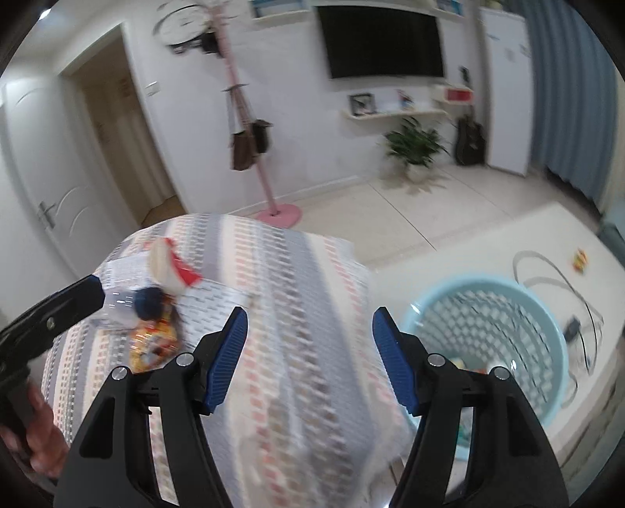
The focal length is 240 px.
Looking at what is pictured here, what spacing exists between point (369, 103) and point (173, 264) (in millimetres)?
1841

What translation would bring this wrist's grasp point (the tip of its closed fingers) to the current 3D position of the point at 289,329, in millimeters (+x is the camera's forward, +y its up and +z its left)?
(82, -32, 22)

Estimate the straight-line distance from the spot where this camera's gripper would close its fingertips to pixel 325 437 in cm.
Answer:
9.9

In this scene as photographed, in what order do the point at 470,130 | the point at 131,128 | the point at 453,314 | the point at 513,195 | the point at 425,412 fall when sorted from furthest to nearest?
the point at 131,128, the point at 470,130, the point at 513,195, the point at 453,314, the point at 425,412

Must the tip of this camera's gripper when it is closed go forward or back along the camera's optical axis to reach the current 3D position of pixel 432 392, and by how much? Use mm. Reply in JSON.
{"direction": "back", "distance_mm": 69}

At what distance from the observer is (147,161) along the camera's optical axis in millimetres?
2541

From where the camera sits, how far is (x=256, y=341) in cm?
20.9

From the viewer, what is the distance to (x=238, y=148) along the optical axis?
4.251 feet

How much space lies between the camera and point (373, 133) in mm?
1711

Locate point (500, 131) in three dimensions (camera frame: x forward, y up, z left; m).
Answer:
(1.509, 1.152, -1.759)

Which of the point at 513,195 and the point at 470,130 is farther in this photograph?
the point at 470,130

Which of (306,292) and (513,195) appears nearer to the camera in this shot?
(306,292)

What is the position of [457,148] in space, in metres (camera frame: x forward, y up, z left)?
(1.881, 1.031, -1.408)

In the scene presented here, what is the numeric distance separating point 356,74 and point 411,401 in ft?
6.13

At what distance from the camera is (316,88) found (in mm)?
1420

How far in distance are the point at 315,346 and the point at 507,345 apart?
14.17 inches

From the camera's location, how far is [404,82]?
146.9 cm

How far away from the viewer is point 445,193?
1627 millimetres

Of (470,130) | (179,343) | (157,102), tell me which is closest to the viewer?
(179,343)

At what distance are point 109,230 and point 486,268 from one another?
98.21 inches

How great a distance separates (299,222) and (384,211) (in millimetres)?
598

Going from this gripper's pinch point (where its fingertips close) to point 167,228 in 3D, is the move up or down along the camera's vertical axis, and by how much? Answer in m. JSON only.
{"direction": "up", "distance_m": 0.085}

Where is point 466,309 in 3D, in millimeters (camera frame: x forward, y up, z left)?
(325, -89, -248)

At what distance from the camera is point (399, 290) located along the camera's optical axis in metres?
0.61

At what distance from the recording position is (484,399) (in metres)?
0.06

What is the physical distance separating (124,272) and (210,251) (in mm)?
132

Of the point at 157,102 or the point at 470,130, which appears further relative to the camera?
the point at 470,130
